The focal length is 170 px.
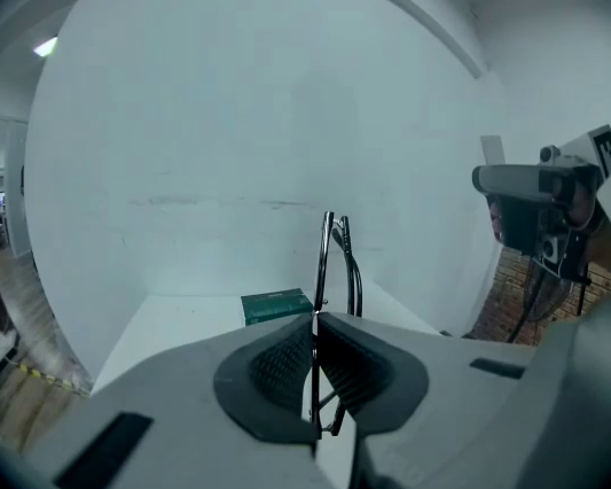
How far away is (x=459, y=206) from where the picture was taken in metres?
0.784

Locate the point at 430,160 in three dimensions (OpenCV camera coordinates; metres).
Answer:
(0.565, -0.373, 0.621)

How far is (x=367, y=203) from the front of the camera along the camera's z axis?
1.885 feet

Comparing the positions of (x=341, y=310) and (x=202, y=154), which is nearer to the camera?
(x=202, y=154)

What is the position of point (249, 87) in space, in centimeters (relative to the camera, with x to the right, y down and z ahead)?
(-15.7, -41.8, 35.0)

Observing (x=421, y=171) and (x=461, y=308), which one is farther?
(x=461, y=308)

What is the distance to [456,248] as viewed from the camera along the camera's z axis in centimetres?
88.0

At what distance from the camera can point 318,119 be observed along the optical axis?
436 mm

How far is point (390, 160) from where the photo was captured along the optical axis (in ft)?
1.816

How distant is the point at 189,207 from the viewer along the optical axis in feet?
1.335

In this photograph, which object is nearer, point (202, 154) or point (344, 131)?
point (202, 154)

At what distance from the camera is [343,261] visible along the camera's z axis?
1.988 ft

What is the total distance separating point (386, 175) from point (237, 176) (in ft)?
1.666

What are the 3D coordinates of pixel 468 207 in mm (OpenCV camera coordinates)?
(1029, -216, 827)

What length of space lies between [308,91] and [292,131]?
14.2 centimetres

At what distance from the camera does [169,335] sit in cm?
33.3

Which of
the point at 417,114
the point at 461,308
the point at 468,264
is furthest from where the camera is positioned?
the point at 461,308

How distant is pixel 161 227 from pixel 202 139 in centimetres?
26.2

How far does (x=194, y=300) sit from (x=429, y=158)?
1.056 metres

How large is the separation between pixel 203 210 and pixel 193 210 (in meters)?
0.029

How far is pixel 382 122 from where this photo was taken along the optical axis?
499 millimetres

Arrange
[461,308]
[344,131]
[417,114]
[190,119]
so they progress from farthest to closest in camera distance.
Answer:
[461,308] > [417,114] > [344,131] > [190,119]

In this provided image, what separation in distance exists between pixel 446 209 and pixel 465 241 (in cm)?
41.4
